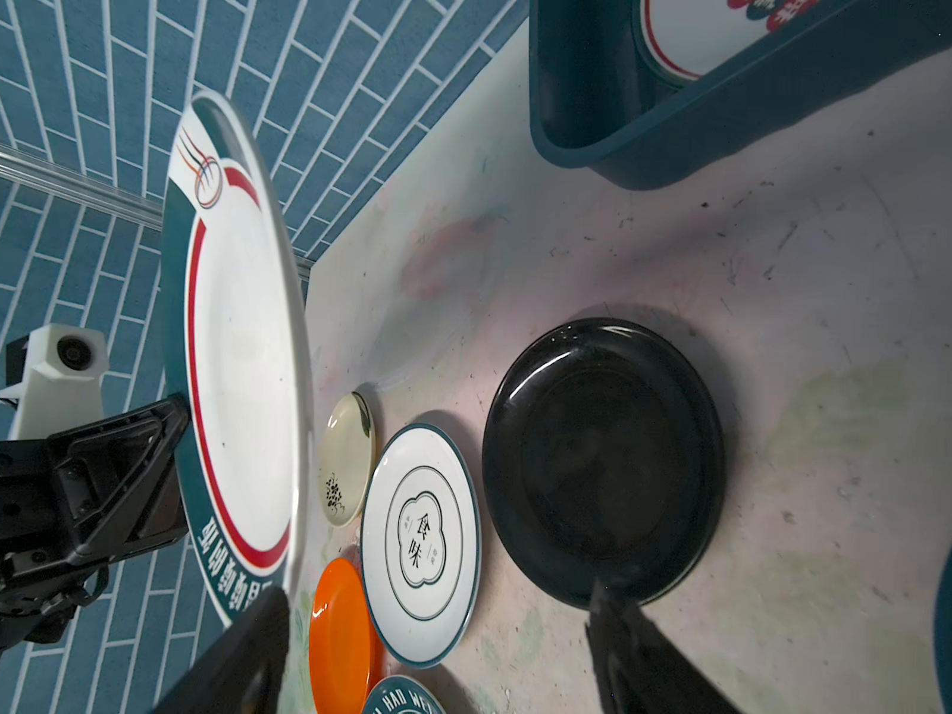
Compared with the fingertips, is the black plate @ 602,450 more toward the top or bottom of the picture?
top

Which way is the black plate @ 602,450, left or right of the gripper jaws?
right

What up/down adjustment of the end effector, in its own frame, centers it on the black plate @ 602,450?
2.1 in down

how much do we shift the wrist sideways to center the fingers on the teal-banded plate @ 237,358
3.2 in to the left

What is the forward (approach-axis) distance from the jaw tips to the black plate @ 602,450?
about 5.0 in

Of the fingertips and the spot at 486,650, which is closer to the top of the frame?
the fingertips

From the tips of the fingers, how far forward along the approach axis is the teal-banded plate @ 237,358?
about 3.9 in

